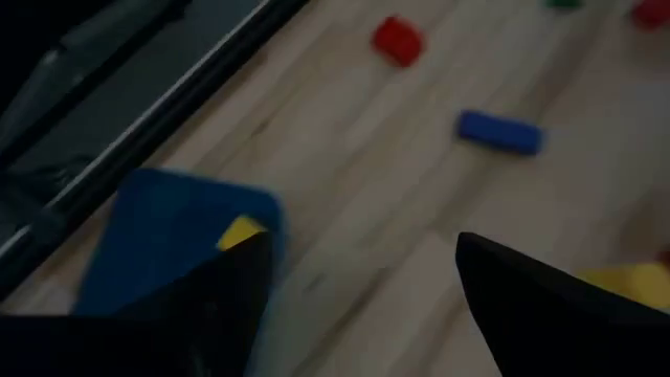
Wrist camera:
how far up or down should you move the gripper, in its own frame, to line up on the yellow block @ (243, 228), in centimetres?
The TCP, moving up or down in the gripper's frame to center on the yellow block @ (243, 228), needs to go 6.3 cm down.

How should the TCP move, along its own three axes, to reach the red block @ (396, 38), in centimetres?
Roughly 4.8 cm right, 8.4 cm up and 27.3 cm forward.

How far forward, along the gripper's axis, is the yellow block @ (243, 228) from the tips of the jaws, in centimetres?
The yellow block @ (243, 228) is 14.3 cm ahead.

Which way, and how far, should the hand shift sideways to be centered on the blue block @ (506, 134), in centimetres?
14.3 cm right, more or less.

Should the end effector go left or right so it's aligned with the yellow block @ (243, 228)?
Going by the photo, left.

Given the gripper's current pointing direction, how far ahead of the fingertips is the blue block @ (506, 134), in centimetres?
21.1 cm or so.

